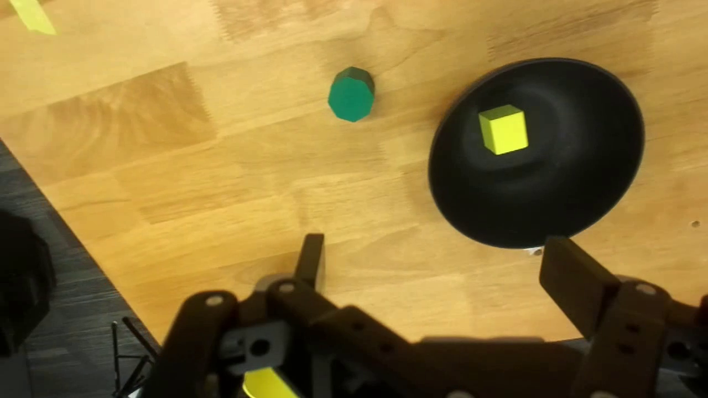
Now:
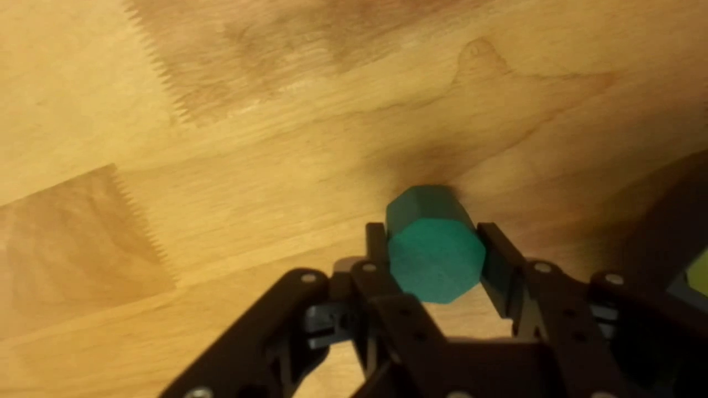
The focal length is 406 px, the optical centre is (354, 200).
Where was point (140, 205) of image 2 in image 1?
[199, 86]
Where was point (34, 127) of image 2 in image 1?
[142, 38]
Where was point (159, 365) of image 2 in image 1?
[203, 185]
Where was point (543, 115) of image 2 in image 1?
[411, 49]
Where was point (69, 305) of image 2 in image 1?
[152, 146]
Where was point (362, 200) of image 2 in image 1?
[321, 90]
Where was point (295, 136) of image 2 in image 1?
[286, 52]
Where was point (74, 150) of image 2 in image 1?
[164, 52]
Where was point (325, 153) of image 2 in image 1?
[302, 63]
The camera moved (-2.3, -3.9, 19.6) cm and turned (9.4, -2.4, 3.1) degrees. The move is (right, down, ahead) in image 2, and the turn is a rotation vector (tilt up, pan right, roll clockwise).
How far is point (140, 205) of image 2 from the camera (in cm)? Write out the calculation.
Same point in image 1: (199, 86)
Lens distortion: small
Corrected for the turn = (199, 86) rotated by (-9.4, 2.4, -3.1) degrees = (219, 164)
Disparity in x = 219 - 140 = 79 px
Pixels from centre = 219 - 354 = -135 px
Depth = (focal length · move right - pixels from centre · move ahead) / disparity = (406 · (-2.3) - (-135) · 19.6) / 79 = (-933.8 - (-2646)) / 79 = 1712.2 / 79 = 21.7 cm
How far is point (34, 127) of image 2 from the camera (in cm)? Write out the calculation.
Same point in image 1: (142, 38)
Lens distortion: small
Corrected for the turn = (142, 38) rotated by (-9.4, 2.4, -3.1) degrees = (166, 124)
Disparity in x = 166 - 34 = 132 px
Pixels from centre = 166 - 354 = -188 px
Depth = (focal length · move right - pixels from centre · move ahead) / disparity = (406 · (-2.3) - (-188) · 19.6) / 132 = (-933.8 - (-3684.8)) / 132 = 2751 / 132 = 20.8 cm
